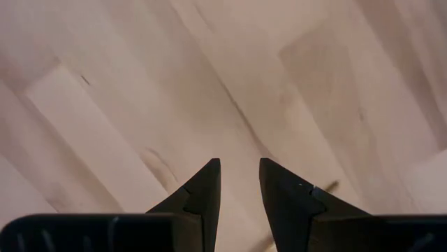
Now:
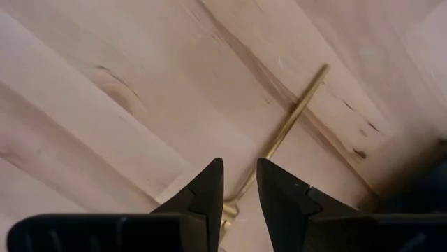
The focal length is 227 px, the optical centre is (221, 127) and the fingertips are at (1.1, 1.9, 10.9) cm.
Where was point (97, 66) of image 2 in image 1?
[148, 149]
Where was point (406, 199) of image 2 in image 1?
out of view
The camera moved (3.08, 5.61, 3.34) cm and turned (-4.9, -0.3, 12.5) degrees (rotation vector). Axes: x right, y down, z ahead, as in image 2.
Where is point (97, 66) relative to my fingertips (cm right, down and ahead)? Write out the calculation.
Same point in image 1: (148, 149)
Lens distortion: small
Without the rotation = (148, 149) rotated by (4.9, 0.3, -12.5) degrees = (154, 145)
Shift in y = 145 - 66 = 79 px
Pixels from centre = 145 - 127 = 18 px
Depth = (focal length · move down - pixels from centre · move ahead) / shift = (227 · 5.61 - 18 · 3.34) / 79 = (1273.47 - 60.12) / 79 = 1213.35 / 79 = 15.4 cm
Right of the camera = (x - centre x) · depth / focal length = (97 - 221) · 15.4 / 227 = -8.4 cm
Down from the camera = (y - centre y) · depth / focal length = (66 - 127) · 15.4 / 227 = -4.1 cm
From the fingertips = (right, down, depth) - fingertips = (-8.4, -4.1, 15.4) - (1.1, 1.9, 10.9) = (-9.5, -6.0, 4.5) cm
Between the fingers? no
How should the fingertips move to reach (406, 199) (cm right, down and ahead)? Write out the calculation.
Same point in image 1: out of view, so can't triangulate
Estimated depth ≈ 19.7 cm
Right of the camera ≈ 16.3 cm
Down from the camera ≈ 6.4 cm
From the fingertips = (right, down, depth) - fingertips = (16.3, 6.4, 19.7) - (1.1, 1.9, 10.9) = (15.2, 4.5, 8.8) cm
Between the fingers? no
